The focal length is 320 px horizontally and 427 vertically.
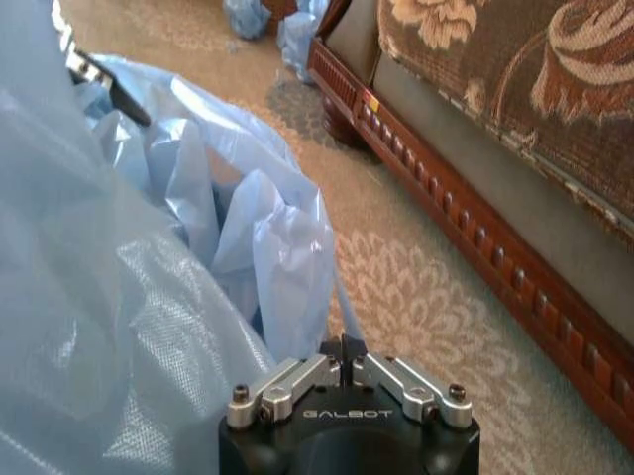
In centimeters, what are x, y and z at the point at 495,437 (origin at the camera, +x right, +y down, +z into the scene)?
(26.1, 21.6, 47.5)

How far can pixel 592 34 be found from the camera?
34.9cm

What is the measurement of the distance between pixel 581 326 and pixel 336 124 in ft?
2.194

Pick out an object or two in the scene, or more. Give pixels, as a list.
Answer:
- bag [150, 278]

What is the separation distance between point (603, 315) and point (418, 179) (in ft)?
1.095

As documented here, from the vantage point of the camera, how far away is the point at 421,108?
2.095 ft

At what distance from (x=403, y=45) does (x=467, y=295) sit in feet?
1.257

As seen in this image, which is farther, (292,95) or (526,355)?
(292,95)

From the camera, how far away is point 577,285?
17.78 inches

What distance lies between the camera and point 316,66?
0.899m

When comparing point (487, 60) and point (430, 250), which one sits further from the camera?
point (430, 250)

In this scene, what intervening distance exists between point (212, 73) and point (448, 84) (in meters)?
0.747

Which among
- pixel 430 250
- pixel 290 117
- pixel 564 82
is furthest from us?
pixel 290 117

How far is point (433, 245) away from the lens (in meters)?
0.725

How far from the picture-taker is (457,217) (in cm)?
58.6

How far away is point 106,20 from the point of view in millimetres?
1016

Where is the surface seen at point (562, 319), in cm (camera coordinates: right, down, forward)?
(34.9, 8.1, 46.2)

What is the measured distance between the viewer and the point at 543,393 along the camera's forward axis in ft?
1.786
